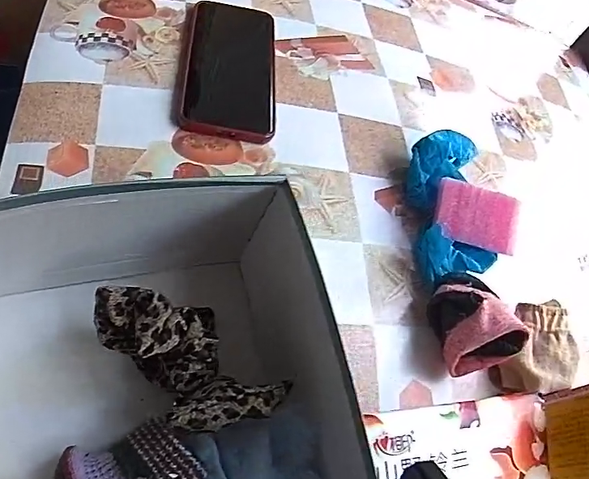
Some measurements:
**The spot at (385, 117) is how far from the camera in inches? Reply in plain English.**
17.8 inches.

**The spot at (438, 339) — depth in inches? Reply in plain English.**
Estimated at 14.3 inches.

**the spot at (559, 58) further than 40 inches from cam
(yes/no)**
No.

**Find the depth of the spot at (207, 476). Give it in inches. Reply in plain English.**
The camera is 9.1 inches from the spot at (207, 476).

